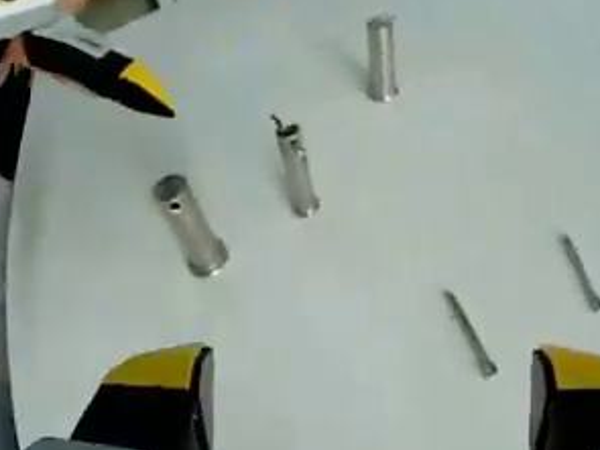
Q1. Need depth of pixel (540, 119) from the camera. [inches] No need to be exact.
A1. roughly 11 in

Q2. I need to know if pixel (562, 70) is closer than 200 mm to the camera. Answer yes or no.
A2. no

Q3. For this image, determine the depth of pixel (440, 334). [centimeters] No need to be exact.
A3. roughly 20 cm

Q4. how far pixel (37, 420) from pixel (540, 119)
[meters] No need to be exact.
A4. roughly 0.40 m

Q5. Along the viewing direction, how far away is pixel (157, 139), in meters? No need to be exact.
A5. roughly 0.34 m

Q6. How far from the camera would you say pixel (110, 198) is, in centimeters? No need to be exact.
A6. roughly 31 cm

